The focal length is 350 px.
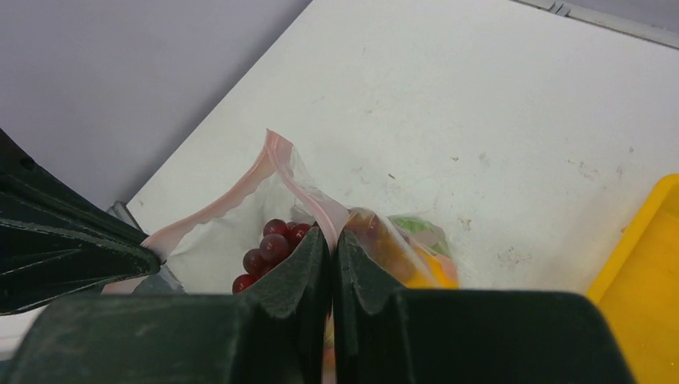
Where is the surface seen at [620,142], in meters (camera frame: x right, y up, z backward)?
(0.353, 0.062, -0.428)

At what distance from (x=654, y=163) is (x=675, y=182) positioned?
0.081 metres

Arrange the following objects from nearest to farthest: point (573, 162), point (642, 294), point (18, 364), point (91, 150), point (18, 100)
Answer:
point (18, 364), point (642, 294), point (573, 162), point (18, 100), point (91, 150)

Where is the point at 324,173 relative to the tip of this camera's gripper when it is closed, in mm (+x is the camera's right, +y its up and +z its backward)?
(-16, 47, -403)

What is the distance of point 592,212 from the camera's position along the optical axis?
0.409 meters

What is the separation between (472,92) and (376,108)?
0.148 m

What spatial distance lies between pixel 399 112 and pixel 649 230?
1.128 ft

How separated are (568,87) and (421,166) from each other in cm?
22.7

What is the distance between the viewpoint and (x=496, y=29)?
1.805 ft

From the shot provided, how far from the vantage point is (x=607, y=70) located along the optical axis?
0.467 m

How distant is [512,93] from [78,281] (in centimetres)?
53.9

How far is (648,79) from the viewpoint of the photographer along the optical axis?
1.460 feet

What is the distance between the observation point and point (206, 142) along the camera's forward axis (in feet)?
2.189

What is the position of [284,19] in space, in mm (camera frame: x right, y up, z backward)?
(-110, 360, -724)

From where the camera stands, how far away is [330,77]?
62.5 cm

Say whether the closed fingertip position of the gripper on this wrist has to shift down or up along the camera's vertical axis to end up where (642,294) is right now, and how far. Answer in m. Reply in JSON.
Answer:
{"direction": "down", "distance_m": 0.090}

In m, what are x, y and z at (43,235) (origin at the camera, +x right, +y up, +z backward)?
(-0.141, -0.021, -0.165)

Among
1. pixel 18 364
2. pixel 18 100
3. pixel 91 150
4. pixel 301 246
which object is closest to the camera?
pixel 18 364

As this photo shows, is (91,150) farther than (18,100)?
Yes

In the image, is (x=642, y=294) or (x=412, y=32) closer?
(x=642, y=294)

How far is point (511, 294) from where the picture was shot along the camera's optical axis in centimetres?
3.4

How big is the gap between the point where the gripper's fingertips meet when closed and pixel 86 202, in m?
0.132

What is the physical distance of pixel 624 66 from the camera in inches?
18.21

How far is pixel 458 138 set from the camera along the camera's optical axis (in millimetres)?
500

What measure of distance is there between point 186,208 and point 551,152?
581mm

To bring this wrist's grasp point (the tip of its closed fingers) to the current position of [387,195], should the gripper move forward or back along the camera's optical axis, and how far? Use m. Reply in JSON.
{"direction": "forward", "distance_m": 0.354}

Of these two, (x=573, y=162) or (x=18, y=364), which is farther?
(x=573, y=162)
